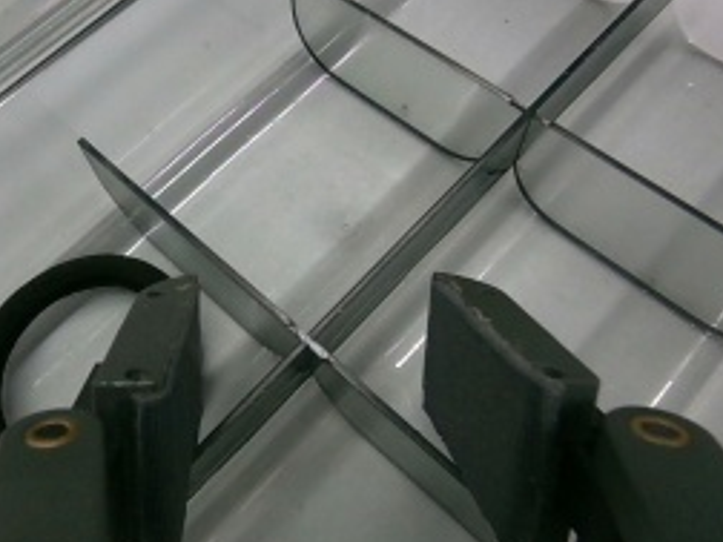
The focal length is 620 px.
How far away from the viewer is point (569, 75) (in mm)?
124

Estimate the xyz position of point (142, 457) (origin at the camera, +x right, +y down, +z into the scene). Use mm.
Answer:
(-23, 20, 63)

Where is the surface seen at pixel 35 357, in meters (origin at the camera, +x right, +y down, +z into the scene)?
(-0.066, 0.017, 0.117)

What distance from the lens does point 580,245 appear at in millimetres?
135

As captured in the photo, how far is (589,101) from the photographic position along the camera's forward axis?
5.95 inches

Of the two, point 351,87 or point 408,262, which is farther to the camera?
point 351,87

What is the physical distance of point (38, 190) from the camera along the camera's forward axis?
0.134 meters

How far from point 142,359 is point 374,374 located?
58mm

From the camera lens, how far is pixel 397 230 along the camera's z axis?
5.29 inches

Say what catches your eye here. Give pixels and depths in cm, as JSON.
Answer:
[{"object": "divider", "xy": [187, 248], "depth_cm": 10.9}]

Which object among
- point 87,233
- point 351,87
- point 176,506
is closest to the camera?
point 176,506

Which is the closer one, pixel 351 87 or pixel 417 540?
pixel 417 540

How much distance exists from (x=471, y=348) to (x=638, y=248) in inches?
2.57

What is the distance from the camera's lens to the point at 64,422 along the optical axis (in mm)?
59

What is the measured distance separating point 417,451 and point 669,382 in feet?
0.185

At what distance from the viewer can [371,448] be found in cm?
11.4

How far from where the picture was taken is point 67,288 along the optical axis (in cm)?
11.9

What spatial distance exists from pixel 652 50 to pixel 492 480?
126 millimetres
